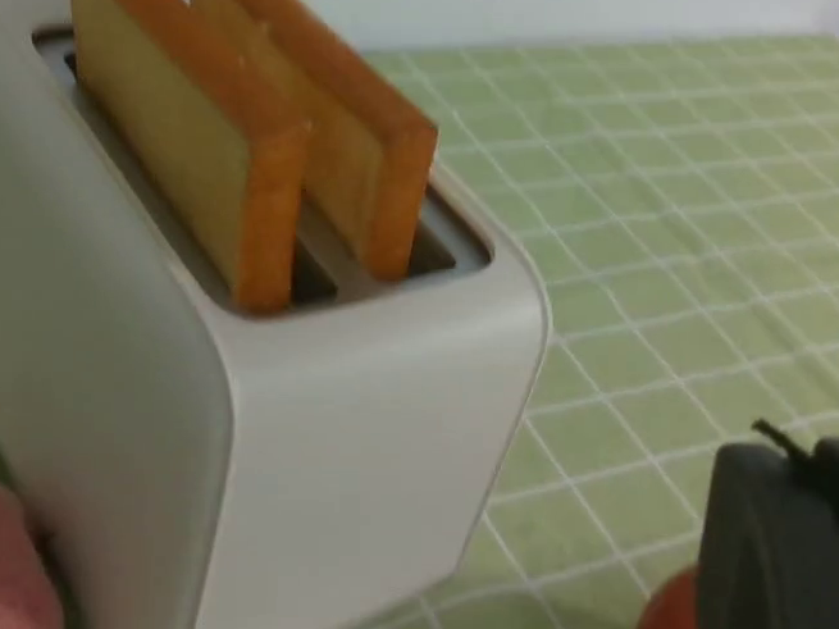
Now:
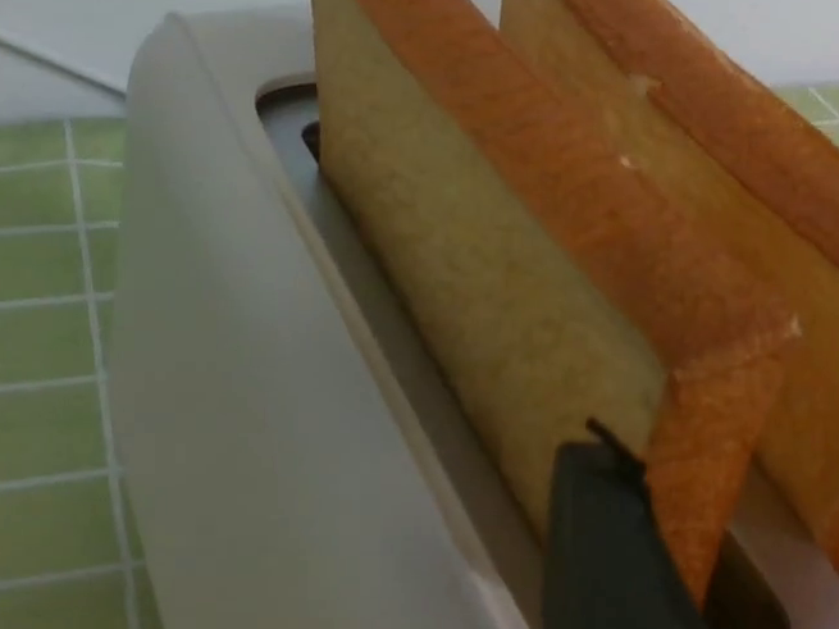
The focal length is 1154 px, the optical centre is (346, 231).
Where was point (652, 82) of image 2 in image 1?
[269, 25]
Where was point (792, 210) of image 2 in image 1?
[332, 86]
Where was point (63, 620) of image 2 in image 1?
out of view
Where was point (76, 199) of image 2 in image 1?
out of view
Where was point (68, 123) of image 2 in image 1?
out of view
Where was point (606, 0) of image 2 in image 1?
out of view
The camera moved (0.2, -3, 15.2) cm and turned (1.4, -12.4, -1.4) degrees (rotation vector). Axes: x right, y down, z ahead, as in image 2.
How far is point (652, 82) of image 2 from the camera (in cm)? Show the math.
Same point in image 1: (269, 25)
Lens distortion: small
Corrected for the turn = (269, 25) rotated by (-1.4, 12.4, 1.4) degrees = (525, 54)
Disparity in x = 525 - 652 = -127 px
Pixels from centre = 525 - 346 = 179 px
Depth = (focal length * move right - pixels from centre * move ahead) / disparity = (1154 * 0.2 - 179 * 15.2) / (-127) = (230.8 - 2720.8) / (-127) = -2490 / (-127) = 19.6 cm
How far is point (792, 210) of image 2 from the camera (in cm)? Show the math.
Same point in image 1: (332, 86)
Lens distortion: small
Corrected for the turn = (332, 86) rotated by (-1.4, 12.4, 1.4) degrees = (588, 115)
Disparity in x = 588 - 792 = -204 px
Pixels from centre = 588 - 346 = 242 px
Depth = (focal length * move right - pixels from centre * move ahead) / disparity = (1154 * 0.2 - 242 * 15.2) / (-204) = (230.8 - 3678.4) / (-204) = -3447.6 / (-204) = 16.9 cm
